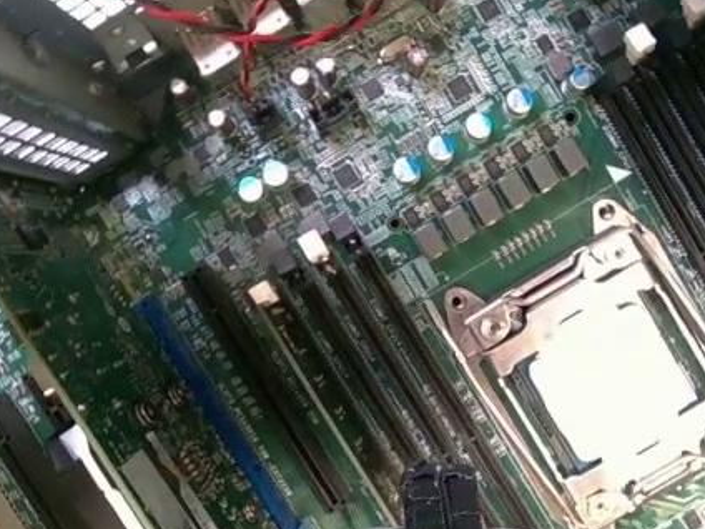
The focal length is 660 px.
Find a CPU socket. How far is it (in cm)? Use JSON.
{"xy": [616, 396], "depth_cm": 21.1}
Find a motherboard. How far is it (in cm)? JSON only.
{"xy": [542, 257], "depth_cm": 21.6}
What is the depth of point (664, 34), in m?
0.194
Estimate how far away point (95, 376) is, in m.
0.161
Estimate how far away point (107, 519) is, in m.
0.218
